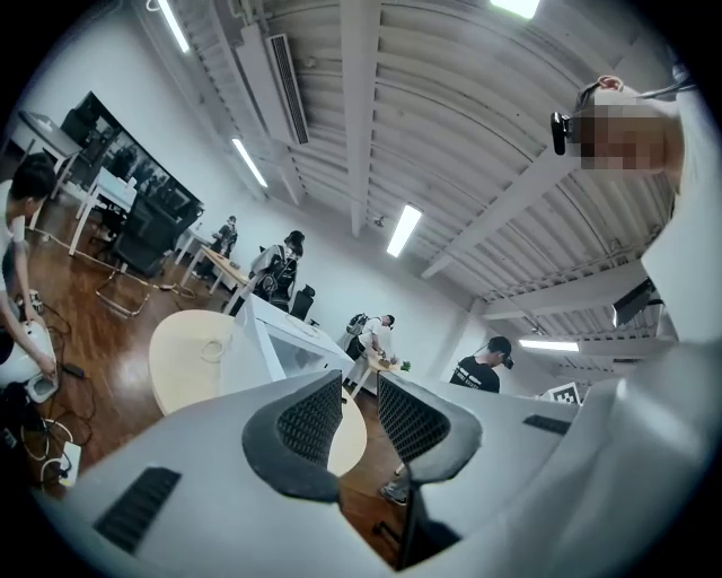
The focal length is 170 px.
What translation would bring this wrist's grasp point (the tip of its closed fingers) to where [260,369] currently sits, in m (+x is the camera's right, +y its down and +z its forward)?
(-0.204, 0.104, 0.171)

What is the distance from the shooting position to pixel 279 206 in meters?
3.716

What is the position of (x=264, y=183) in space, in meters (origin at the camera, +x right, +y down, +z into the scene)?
(-2.005, -2.149, 2.911)

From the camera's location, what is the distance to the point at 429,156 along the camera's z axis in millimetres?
1528

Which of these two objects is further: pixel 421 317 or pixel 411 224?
pixel 421 317

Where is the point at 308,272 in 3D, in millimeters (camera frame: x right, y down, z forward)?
(-1120, -317, 3472)

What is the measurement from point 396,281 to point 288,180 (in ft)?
9.971

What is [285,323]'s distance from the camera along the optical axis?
58.5 cm

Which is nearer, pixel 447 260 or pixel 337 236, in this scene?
pixel 447 260

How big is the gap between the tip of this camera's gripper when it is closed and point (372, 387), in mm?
3550

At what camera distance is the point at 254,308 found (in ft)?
1.636

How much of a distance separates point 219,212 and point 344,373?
16.461ft

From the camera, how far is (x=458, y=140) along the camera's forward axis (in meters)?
1.184

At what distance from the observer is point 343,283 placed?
3.454 m

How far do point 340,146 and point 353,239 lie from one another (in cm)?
188.9

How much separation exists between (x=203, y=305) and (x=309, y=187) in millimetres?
3121

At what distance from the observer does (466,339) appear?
312.1 cm

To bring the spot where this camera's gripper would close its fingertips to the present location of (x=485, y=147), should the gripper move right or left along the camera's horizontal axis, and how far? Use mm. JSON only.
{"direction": "right", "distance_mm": 1111}

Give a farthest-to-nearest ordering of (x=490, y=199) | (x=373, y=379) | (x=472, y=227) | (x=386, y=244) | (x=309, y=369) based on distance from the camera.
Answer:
(x=386, y=244)
(x=373, y=379)
(x=472, y=227)
(x=490, y=199)
(x=309, y=369)

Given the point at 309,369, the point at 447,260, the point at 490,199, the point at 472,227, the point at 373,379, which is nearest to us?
the point at 309,369

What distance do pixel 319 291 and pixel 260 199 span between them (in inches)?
115.50

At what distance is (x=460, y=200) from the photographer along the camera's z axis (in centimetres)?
178.5

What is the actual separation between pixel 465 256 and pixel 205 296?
4525 millimetres

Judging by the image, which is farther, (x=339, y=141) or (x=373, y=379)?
(x=373, y=379)

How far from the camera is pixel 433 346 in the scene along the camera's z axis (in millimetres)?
3286

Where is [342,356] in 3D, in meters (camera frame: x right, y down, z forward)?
(-0.082, 0.283, 0.676)

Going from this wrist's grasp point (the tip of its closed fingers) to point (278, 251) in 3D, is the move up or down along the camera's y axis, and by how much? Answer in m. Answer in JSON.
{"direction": "up", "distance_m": 0.443}
